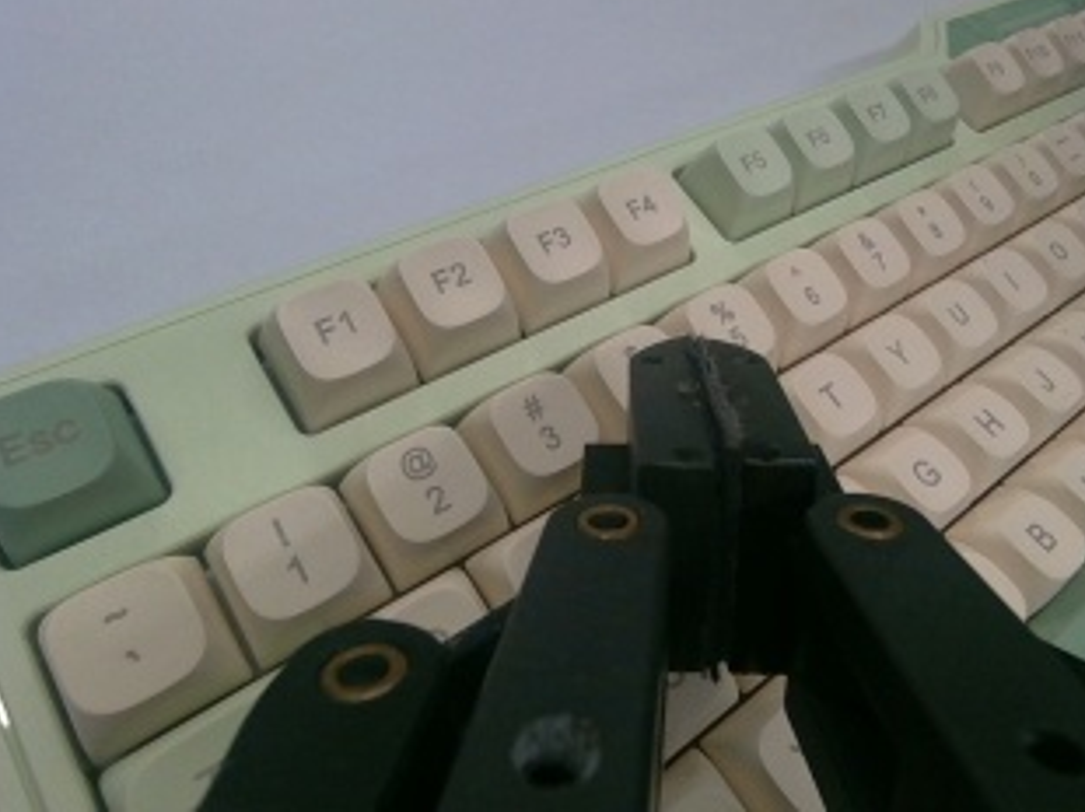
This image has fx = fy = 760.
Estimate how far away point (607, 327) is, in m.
0.129
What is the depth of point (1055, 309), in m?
0.163
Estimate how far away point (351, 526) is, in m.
0.097
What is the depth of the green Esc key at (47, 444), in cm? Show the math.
True size ≈ 1.9 cm
Opposite edges: (23, 390), (88, 533)
Size in pixels = √((88 - 23)² + (533 - 390)²) = 157 px
Distance from the camera = focal length × true size / size in pixels = 760 × 1.9 / 157 = 9.2 cm
